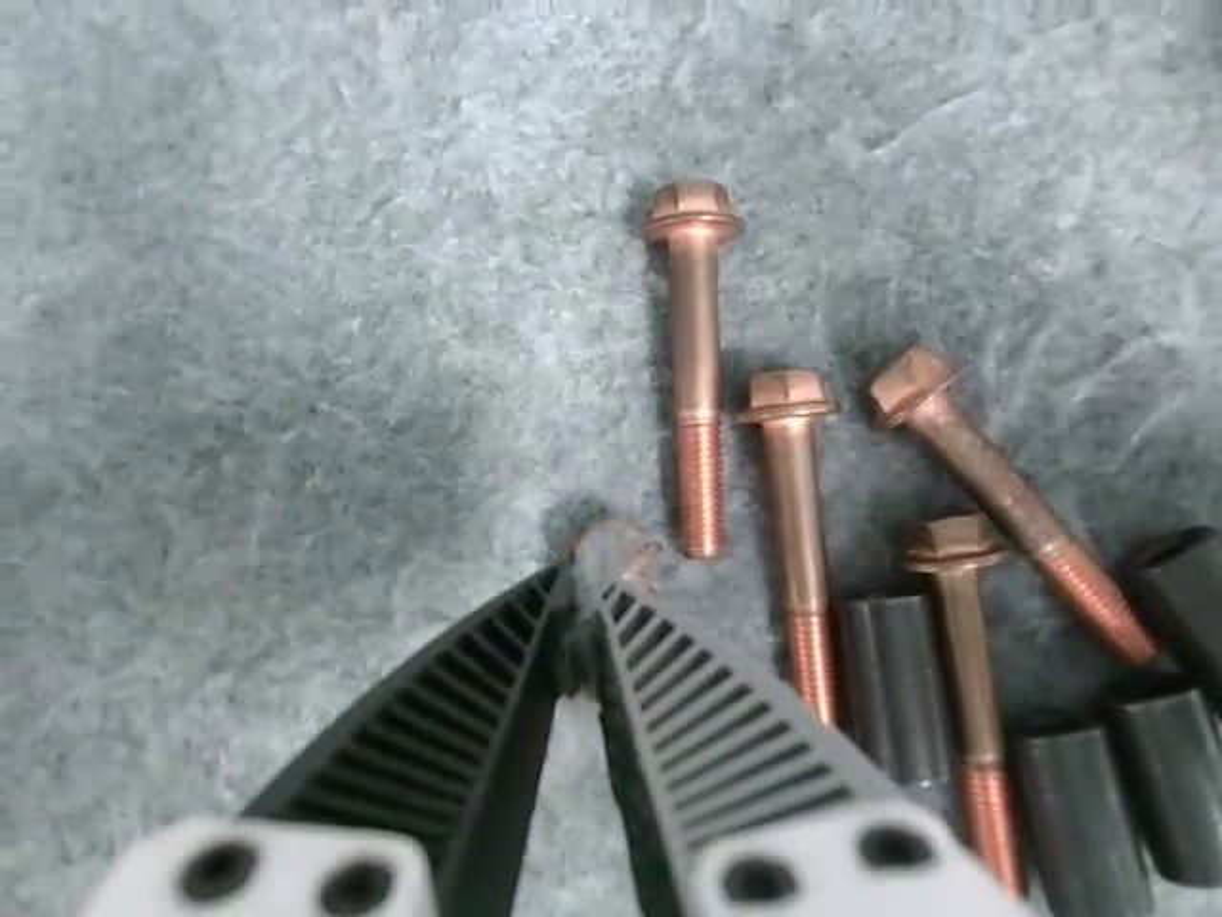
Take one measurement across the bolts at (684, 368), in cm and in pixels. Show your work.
Real span ≈ 6.4 cm
Endpoints: (677, 502), (694, 182)
Span in pixels = √((694 - 677)² + (502 - 182)²) = 320 px
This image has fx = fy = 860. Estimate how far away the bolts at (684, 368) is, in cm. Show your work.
Distance from the camera = focal length · real span / span in pixels = 860 · 6.4 / 320 = 17.2 cm
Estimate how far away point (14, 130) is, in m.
0.196
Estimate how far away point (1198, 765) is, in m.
0.151
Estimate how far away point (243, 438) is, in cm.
18.2
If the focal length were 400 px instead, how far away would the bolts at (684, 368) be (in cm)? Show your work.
Distance from the camera = focal length · real span / span in pixels = 400 · 6.4 / 320 = 8.0 cm
